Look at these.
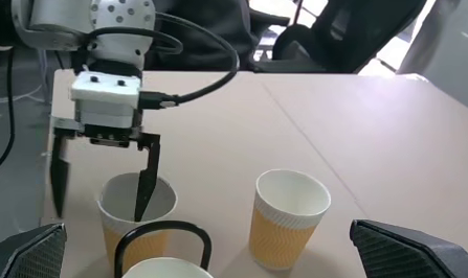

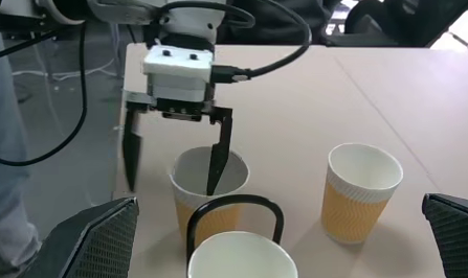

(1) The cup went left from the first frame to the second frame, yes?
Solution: No.
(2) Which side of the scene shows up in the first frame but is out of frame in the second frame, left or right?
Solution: Right.
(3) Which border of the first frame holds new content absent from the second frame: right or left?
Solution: Right.
